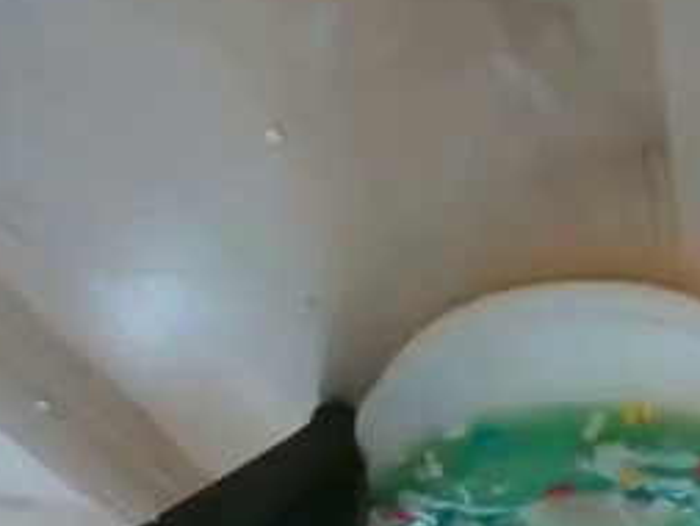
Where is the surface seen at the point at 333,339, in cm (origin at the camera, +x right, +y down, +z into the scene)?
(-0.1, 0.8, 9.7)

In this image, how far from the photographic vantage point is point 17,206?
0.09 metres

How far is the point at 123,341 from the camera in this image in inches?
4.04

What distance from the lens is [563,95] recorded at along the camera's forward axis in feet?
0.23

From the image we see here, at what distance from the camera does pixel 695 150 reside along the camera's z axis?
0.07 metres

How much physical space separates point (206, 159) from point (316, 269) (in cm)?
1.6

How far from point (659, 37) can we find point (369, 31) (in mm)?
22

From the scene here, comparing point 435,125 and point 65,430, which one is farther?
point 65,430

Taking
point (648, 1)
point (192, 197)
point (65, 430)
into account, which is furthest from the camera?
point (65, 430)

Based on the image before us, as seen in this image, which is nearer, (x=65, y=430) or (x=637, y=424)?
(x=637, y=424)

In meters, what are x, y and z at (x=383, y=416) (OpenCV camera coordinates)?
(0.004, 0.016, 0.096)

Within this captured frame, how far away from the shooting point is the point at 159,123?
0.08 meters

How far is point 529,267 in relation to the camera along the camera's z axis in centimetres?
8.5

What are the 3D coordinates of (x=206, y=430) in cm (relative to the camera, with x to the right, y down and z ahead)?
(-1.7, 2.0, 11.4)

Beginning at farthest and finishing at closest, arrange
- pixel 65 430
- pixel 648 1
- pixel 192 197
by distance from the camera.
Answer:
pixel 65 430
pixel 192 197
pixel 648 1

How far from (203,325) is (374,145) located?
0.106 ft

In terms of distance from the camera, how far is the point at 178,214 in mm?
87

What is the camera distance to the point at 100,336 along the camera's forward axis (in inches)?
4.03

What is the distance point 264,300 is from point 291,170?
0.02m

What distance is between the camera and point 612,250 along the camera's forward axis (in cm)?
8.1

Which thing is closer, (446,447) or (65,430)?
(446,447)
